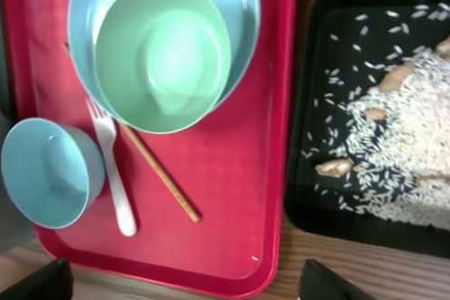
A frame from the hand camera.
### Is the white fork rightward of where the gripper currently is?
No

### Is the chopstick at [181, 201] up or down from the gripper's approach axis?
For pointing at the chopstick at [181, 201], the required vertical shift in the gripper frame is down.

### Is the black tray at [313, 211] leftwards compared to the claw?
No

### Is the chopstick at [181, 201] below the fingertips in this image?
No.

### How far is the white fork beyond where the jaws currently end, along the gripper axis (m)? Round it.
Only counting the approach direction, the white fork is forward of the fingertip plane by 0.24 m.

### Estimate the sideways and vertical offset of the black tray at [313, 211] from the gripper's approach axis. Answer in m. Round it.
Aligning the claw with the black tray at [313, 211] in gripper coordinates takes 0.11 m to the right and 0.08 m down.

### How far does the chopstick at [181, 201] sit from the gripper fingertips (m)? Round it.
The chopstick at [181, 201] is located 0.21 m from the end effector's fingertips.

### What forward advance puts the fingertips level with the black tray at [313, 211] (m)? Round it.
Depth-wise, along the approach, the black tray at [313, 211] lies in front of the fingers by 0.15 m.

